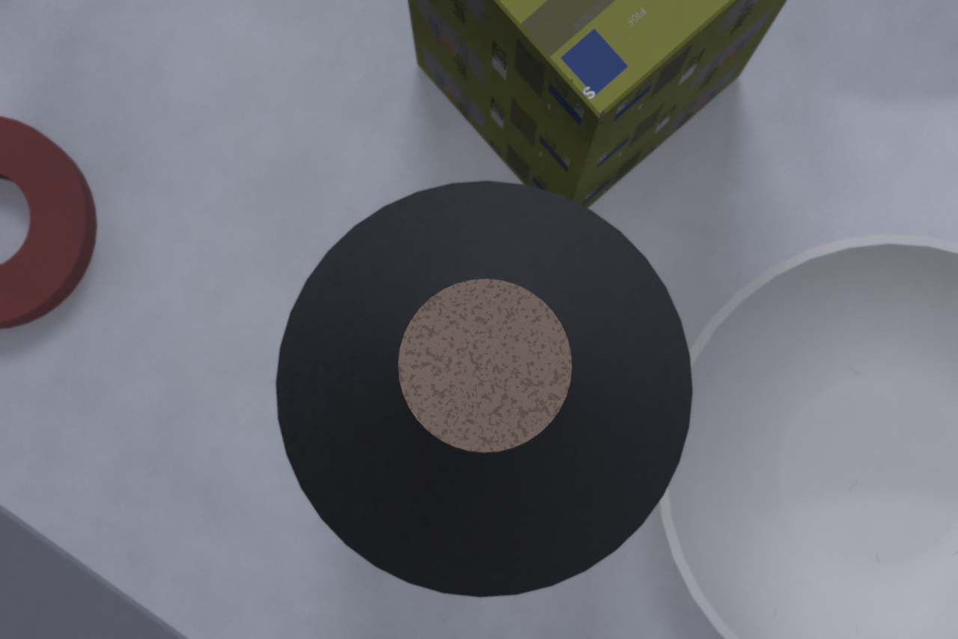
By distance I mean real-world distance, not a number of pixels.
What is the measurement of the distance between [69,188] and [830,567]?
27.2cm

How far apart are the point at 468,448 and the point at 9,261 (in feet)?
1.094

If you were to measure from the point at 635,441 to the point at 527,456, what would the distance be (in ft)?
0.120

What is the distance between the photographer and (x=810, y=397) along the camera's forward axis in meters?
0.658

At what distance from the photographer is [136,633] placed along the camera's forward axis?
1437 mm

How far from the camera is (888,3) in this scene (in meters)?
0.673

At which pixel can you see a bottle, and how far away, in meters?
(483,388), 0.351 meters

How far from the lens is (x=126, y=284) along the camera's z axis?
66.5cm

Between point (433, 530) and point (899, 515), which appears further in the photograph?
point (899, 515)

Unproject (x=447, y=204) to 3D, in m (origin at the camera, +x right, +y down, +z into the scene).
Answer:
(-0.006, -0.024, 0.422)

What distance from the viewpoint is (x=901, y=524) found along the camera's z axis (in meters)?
0.654

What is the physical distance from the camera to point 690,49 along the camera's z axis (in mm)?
484

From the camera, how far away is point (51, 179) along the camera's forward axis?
0.649m

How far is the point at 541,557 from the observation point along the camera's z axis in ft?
1.358

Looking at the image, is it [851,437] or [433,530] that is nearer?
[433,530]

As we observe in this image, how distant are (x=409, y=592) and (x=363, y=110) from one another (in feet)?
0.519

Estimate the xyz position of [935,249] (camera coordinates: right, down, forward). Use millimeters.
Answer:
(140, -21, 625)
